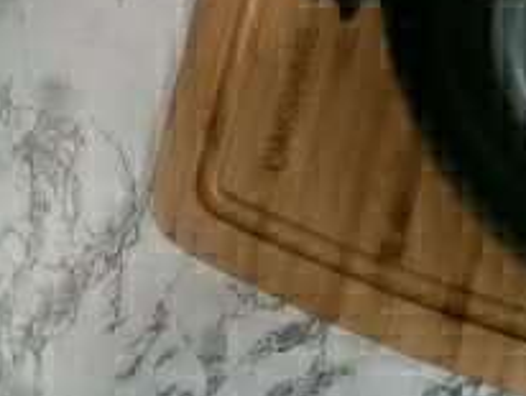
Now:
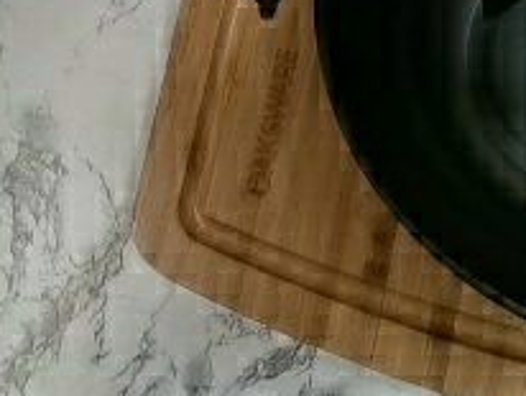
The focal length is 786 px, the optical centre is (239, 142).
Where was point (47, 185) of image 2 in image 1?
[65, 155]
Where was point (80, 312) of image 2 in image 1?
[96, 281]
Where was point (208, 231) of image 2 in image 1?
[225, 205]
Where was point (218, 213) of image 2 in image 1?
[235, 188]
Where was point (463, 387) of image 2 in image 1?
[475, 366]
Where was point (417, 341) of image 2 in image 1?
[431, 320]
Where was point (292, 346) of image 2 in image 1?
[305, 320]
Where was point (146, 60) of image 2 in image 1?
[166, 32]
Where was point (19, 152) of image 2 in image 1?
[37, 121]
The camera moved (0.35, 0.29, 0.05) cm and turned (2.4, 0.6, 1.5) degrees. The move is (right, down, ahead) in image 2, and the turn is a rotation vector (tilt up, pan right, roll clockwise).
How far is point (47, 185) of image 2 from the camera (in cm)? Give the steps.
In image 1: (65, 155)
Lens distortion: small
Without the rotation = (65, 155) rotated by (-2.4, -0.6, -1.5) degrees = (57, 193)
Parallax in x = 57 − 47 = 10 px
Pixels from centre = 57 − 239 = -182 px
Depth = (focal length × move right − pixels from centre × move ahead) ÷ parallax = (786 × 0.35 − (-182) × 0.05) ÷ 10 = (275.1 − (-9.1)) ÷ 10 = 284.2 ÷ 10 = 28.4 cm
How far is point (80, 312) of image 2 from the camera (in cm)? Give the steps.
In image 1: (96, 281)
Lens distortion: small
Without the rotation = (96, 281) rotated by (-2.4, -0.6, -1.5) degrees = (90, 319)
Parallax in x = 90 − 80 = 10 px
Pixels from centre = 90 − 239 = -149 px
Depth = (focal length × move right − pixels from centre × move ahead) ÷ parallax = (786 × 0.35 − (-149) × 0.05) ÷ 10 = (275.1 − (-7.45)) ÷ 10 = 282.55 ÷ 10 = 28.3 cm
